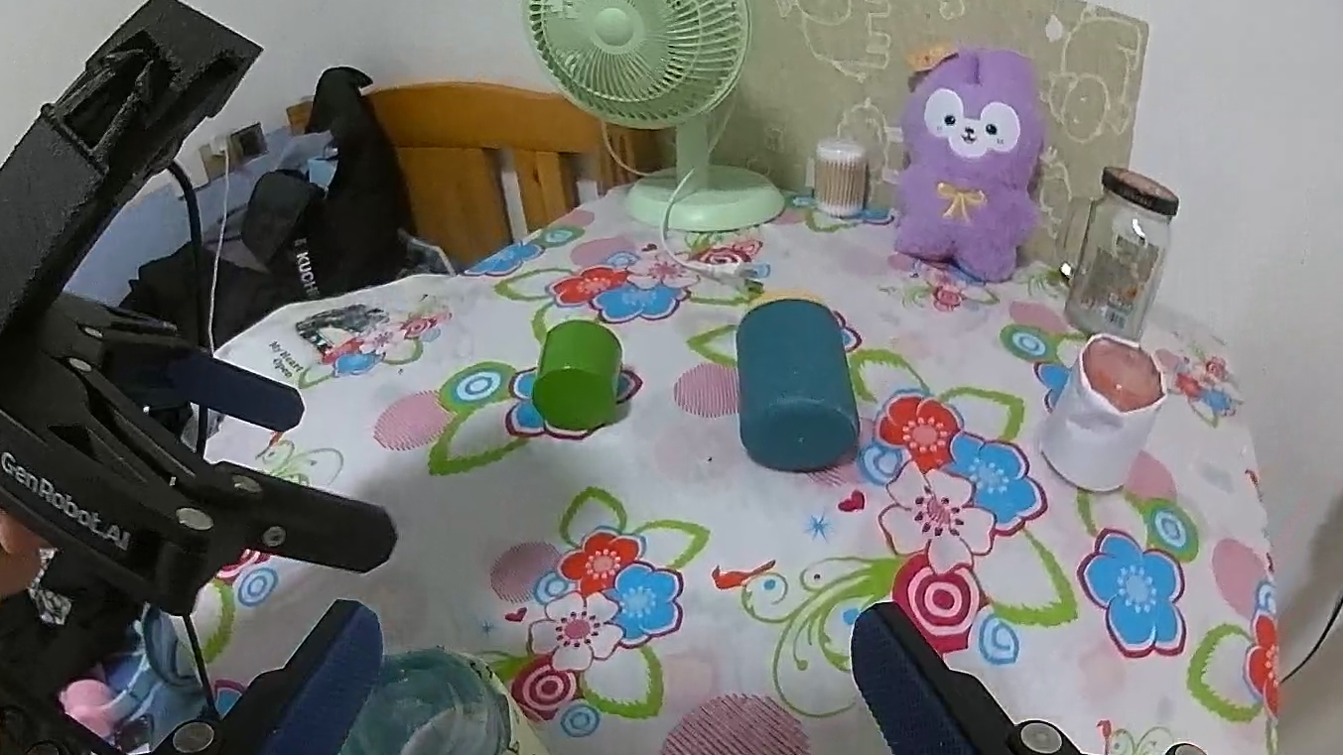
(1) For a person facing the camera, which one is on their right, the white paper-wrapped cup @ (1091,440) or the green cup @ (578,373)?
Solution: the green cup
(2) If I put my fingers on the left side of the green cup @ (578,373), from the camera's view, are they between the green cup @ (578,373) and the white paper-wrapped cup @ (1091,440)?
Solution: no
